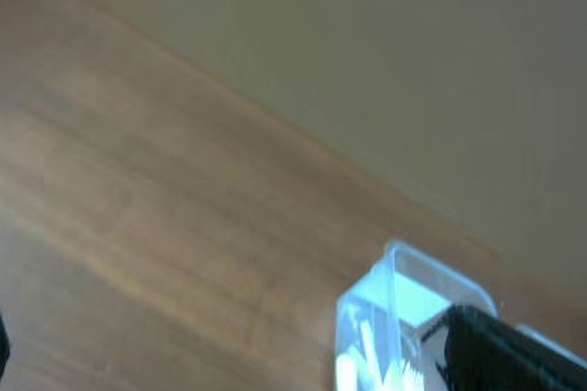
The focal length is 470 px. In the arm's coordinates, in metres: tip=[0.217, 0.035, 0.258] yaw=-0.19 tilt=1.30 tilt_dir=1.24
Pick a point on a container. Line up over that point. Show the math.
Container: at (390, 386)
Spot straight below the gripper: below the image
Gap right in the image ≈ 0.239 m
Gap up in the image ≈ 0.095 m
Image right, in the arm's axes = (cos(yaw), sin(yaw)) = (cos(-0.19), sin(-0.19)) = (0.982, -0.189)
Image up, in the arm's axes = (-sin(yaw), cos(yaw)) = (0.189, 0.982)
Move = gap right × image right + gap up × image up = 0.239 × (0.982, -0.189) + 0.095 × (0.189, 0.982) = (0.253, 0.048) m
Goal = tip + move = (0.217, 0.035) + (0.253, 0.048) = (0.470, 0.083) m
Distance to move = √(0.253² + 0.048²) = 0.258 m
Lined up before moving (within 0.02 m)? 0.258 ≥ 0.02, so no
